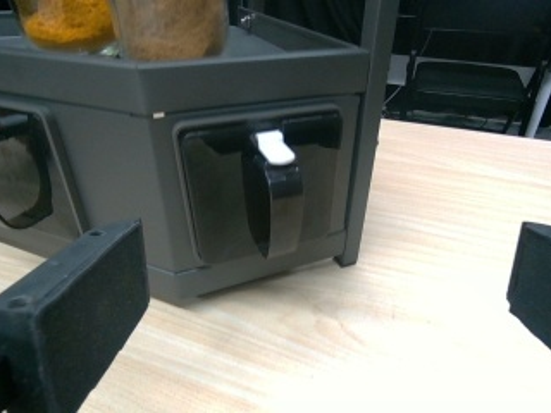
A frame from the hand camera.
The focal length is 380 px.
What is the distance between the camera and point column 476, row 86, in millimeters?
Approximately 1402 millimeters.

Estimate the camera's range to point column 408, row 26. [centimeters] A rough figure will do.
Around 187 centimeters.

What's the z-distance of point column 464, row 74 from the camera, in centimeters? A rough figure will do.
Its depth is about 154 centimeters.

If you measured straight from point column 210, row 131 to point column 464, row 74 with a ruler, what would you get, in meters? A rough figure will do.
1.67 meters

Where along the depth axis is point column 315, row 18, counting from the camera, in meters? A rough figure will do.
That's 2.16 meters.

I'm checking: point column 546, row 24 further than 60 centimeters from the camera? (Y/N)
Y

